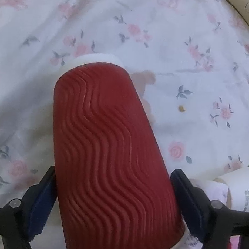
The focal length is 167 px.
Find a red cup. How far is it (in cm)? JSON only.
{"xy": [112, 166], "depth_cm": 8.2}
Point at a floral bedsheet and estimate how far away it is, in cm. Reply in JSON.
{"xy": [169, 21], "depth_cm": 18.8}
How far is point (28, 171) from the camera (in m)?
0.14
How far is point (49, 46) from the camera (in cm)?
14.7
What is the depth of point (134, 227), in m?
0.07
